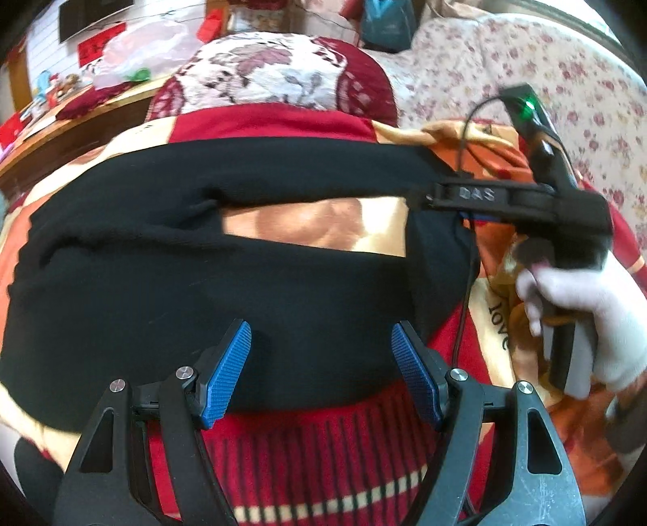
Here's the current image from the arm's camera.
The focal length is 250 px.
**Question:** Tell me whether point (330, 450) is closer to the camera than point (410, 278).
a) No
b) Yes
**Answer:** b) Yes

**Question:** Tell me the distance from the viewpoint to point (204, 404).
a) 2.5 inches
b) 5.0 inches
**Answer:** a) 2.5 inches

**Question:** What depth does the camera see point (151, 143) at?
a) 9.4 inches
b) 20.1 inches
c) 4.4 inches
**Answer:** a) 9.4 inches

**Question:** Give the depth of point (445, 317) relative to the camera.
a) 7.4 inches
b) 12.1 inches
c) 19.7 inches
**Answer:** a) 7.4 inches

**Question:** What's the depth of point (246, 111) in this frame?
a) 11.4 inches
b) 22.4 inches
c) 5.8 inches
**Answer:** a) 11.4 inches

